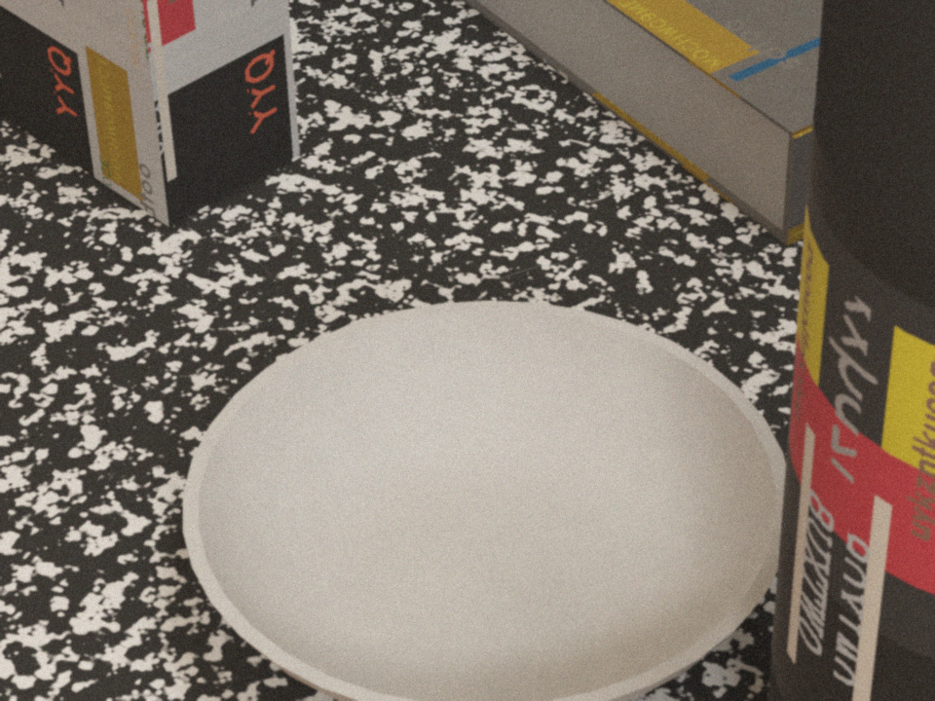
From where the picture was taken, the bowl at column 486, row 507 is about 0.524 m away.
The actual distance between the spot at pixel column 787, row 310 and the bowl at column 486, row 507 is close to 0.095 m.
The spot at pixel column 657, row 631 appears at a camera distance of 0.493 m.
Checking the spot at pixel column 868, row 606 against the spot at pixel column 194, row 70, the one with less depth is the spot at pixel column 868, row 606.
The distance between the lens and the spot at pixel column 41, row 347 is 0.572 m.
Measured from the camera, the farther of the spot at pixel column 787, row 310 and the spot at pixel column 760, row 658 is the spot at pixel column 787, row 310.
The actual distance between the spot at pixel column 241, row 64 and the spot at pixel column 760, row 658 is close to 0.192 m.
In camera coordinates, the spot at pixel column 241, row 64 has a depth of 0.596 m.
